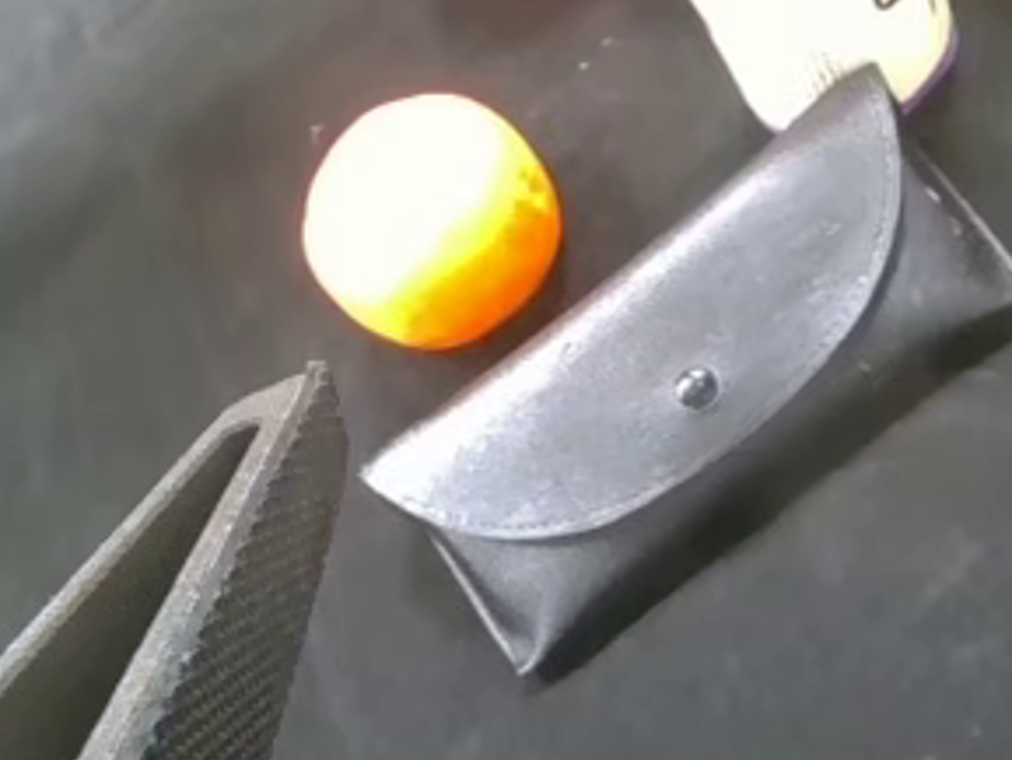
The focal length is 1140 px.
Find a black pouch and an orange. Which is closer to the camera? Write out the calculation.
Black pouch: at (821, 281), depth ≈ 27.4 cm
Orange: at (432, 211), depth ≈ 32.0 cm
Compare the depths: 27.4 < 32.0
Closer to the camera: black pouch
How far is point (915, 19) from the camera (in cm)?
29.5
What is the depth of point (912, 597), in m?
0.263
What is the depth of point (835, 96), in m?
0.288
